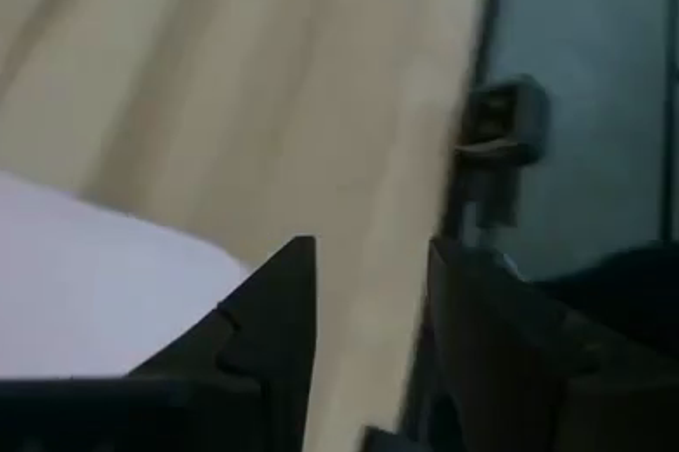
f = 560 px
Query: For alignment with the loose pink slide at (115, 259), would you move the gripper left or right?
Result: Left
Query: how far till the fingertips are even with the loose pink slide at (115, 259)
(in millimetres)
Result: 85 millimetres
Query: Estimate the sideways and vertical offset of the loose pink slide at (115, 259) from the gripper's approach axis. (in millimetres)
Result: 88 millimetres left, then 46 millimetres down
